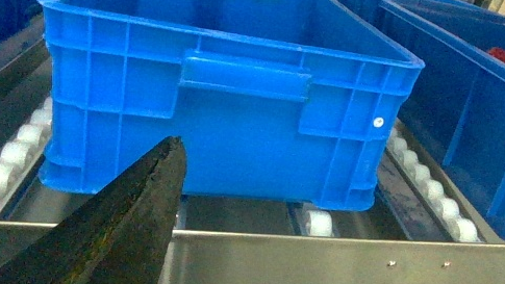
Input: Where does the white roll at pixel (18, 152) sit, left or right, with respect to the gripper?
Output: Left.
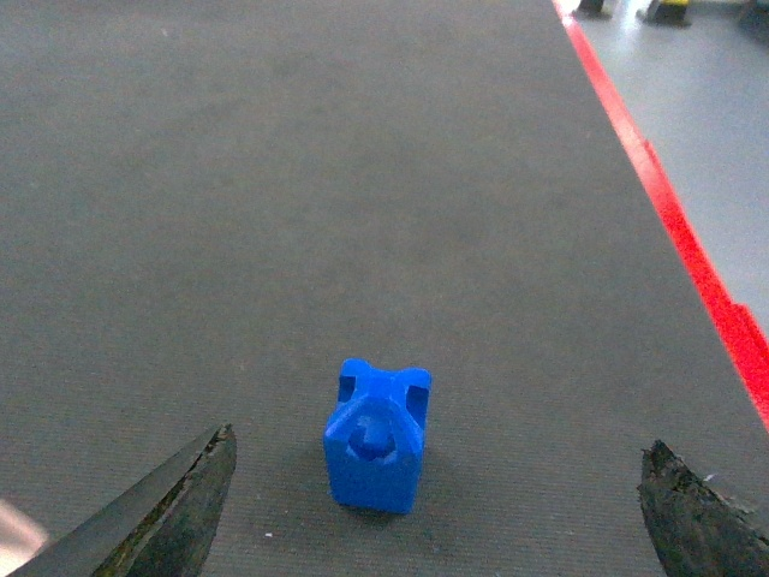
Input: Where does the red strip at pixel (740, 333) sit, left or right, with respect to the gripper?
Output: Right.
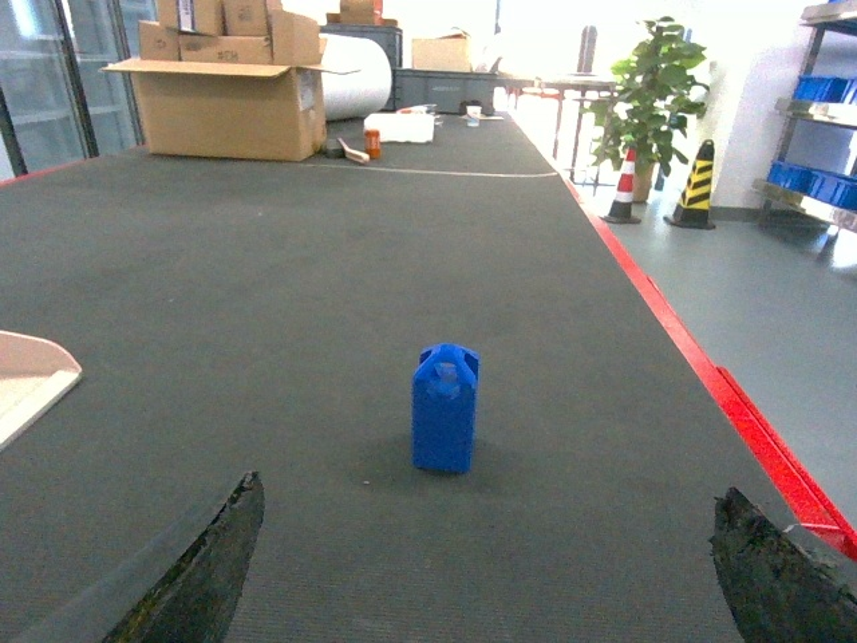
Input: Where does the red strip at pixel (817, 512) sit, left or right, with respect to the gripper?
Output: Right.
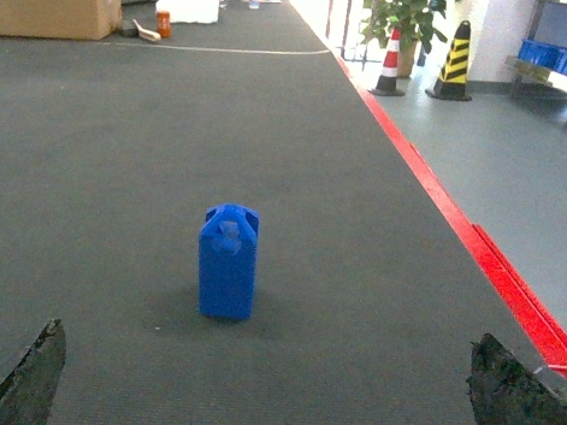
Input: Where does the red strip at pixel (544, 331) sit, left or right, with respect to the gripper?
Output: Right.
